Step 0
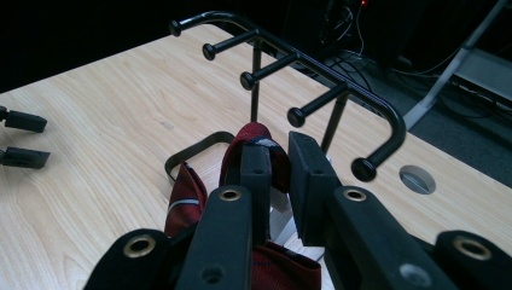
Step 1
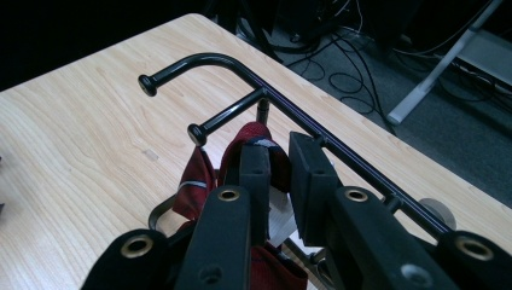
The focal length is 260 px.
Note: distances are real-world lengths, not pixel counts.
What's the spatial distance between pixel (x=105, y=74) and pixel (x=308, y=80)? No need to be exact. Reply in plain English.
Pixel (x=105, y=74) and pixel (x=308, y=80) are 1.16 m apart.
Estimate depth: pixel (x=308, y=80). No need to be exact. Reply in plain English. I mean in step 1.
The camera is separated from pixel (x=308, y=80) by 1.41 m.
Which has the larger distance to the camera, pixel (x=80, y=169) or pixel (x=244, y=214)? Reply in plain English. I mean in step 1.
Between pixel (x=80, y=169) and pixel (x=244, y=214), the greater distance from the camera belongs to pixel (x=80, y=169).
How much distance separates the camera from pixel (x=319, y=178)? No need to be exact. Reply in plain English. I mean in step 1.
As far as I can tell, pixel (x=319, y=178) is 0.08 m from the camera.
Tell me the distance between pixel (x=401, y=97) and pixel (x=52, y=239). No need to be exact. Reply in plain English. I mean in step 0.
The straight-line distance between pixel (x=401, y=97) and pixel (x=52, y=239) is 1.71 m.
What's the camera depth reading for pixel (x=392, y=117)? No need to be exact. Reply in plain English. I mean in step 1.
Pixel (x=392, y=117) is at a depth of 1.28 m.
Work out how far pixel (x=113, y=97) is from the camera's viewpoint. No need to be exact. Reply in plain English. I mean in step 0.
Relative to the camera, pixel (x=113, y=97) sits at a depth of 0.42 m.
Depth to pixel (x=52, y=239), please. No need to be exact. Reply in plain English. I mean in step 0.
The scene depth at pixel (x=52, y=239) is 0.27 m.
